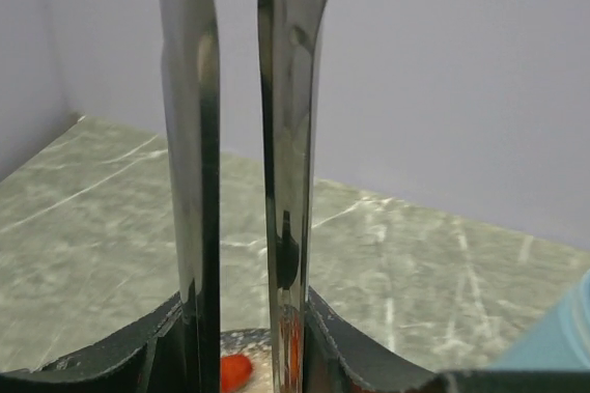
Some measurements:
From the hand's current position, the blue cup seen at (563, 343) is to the right.
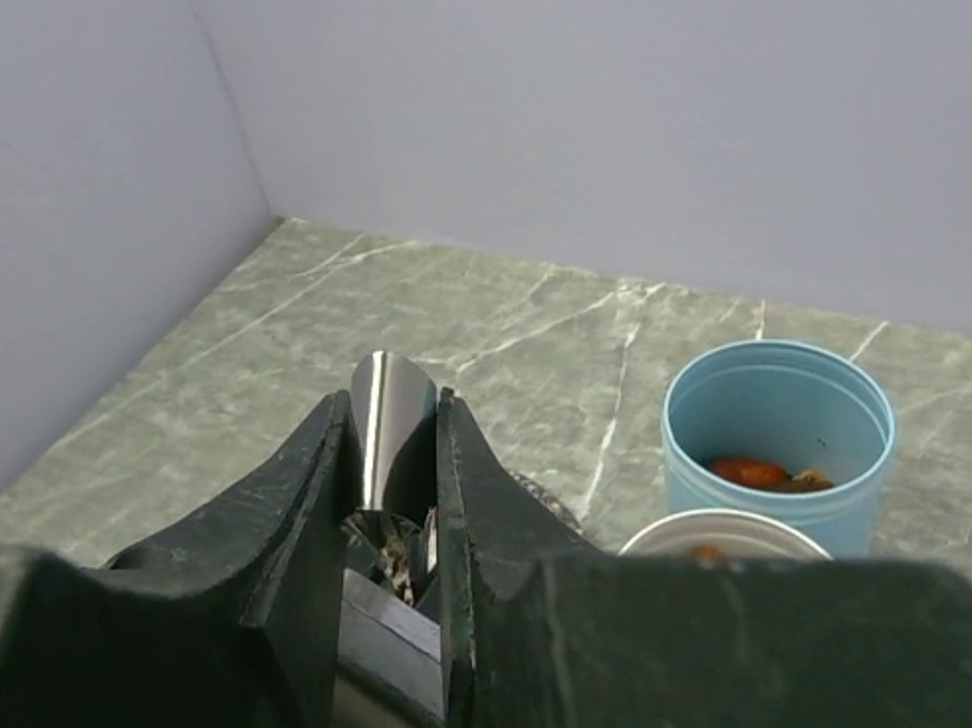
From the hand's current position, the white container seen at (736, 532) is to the right.
